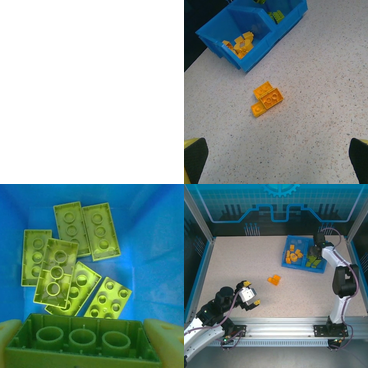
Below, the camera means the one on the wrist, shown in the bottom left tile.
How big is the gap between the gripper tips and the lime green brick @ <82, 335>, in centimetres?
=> 1.1 cm
